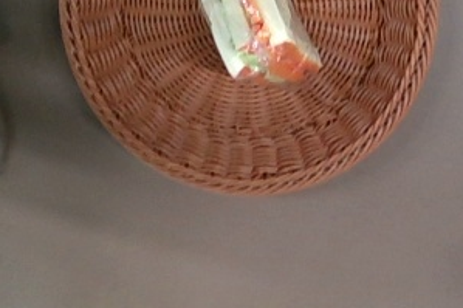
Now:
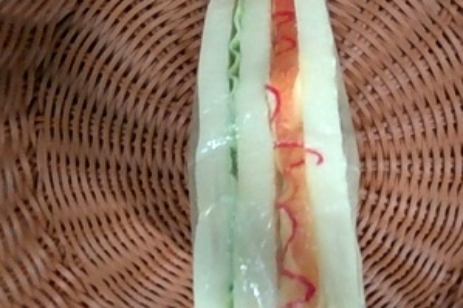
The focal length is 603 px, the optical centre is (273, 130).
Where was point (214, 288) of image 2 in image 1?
[226, 43]
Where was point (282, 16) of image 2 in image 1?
out of view
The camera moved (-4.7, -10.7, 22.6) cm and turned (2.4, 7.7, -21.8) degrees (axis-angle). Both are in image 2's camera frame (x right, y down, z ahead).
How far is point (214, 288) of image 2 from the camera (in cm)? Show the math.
Same point in image 1: (226, 43)
Lens distortion: small
Without the rotation = (226, 43) rotated by (-2.4, -7.7, 21.8) degrees = (177, 40)
Parallax in y = 40 - 288 = -248 px
Pixels from centre = 40 - 130 = -90 px
Depth = (focal length × move down - pixels from centre × move ahead) / parallax = (603 × (-10.7) - (-90) × 22.6) / (-248) = (-6452.1 - (-2034)) / (-248) = -4418.1 / (-248) = 17.8 cm
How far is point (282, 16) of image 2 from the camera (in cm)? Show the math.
Same point in image 1: out of view, so can't triangulate
Depth ≈ 22.6 cm
